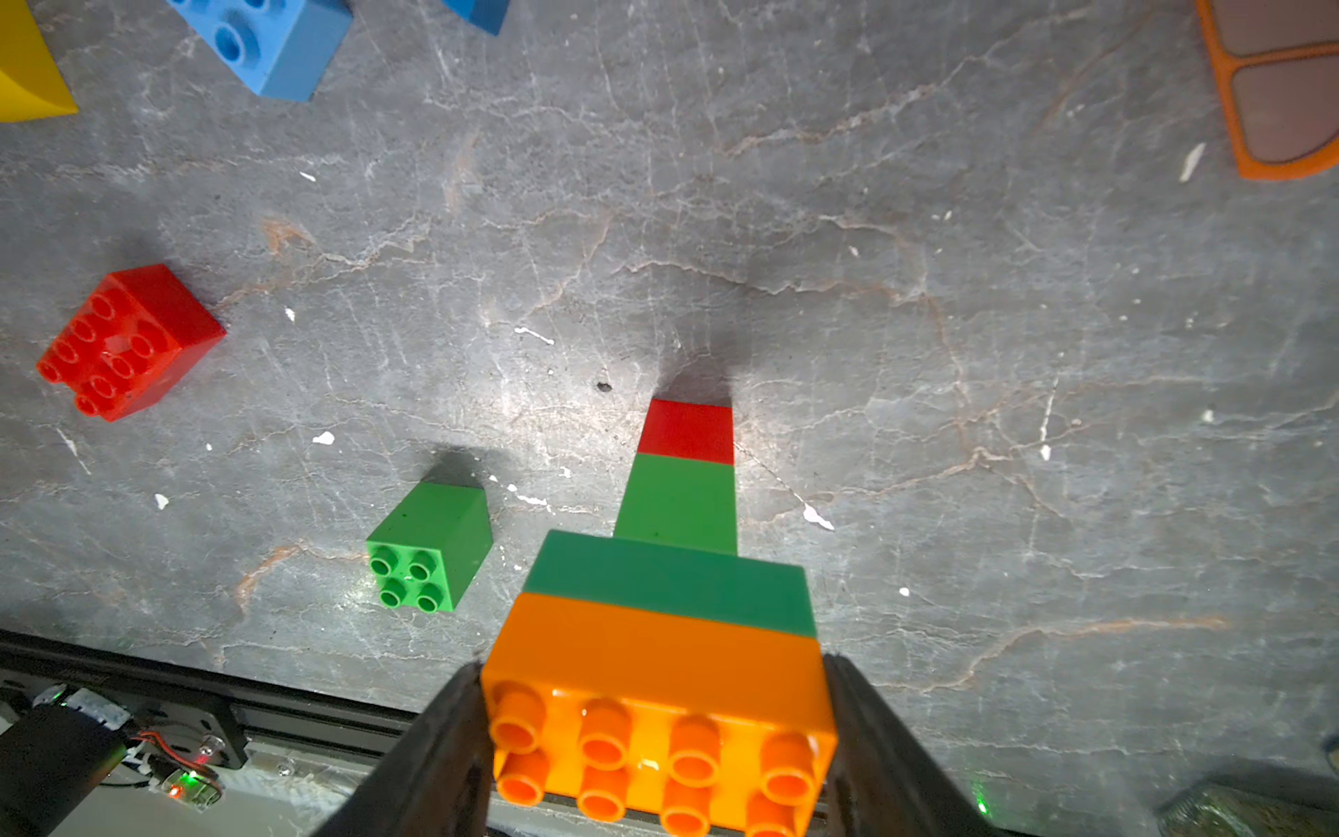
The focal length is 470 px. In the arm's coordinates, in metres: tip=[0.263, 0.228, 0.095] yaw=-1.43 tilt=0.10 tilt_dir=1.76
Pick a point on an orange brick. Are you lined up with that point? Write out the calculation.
Orange brick: at (656, 653)
Where the gripper would land: (659, 685)
Error right in the picture ~ -0.001 m
Error up in the picture ~ 0.010 m
Picture right, in the arm's axes = (cos(yaw), sin(yaw)) = (cos(-1.43), sin(-1.43)) = (0.140, -0.990)
Picture up, in the arm's axes = (-sin(yaw), cos(yaw)) = (0.990, 0.140)
Move = error right * picture right + error up * picture up = -0.001 * (0.140, -0.990) + 0.010 * (0.990, 0.140) = (0.010, 0.002) m
Goal = tip + move = (0.263, 0.228) + (0.010, 0.002) = (0.273, 0.230) m
Distance to move = sqrt(0.010**2 + 0.002**2) = 0.010 m
Lined up (within 0.02 m)? 0.010 < 0.02, so yes
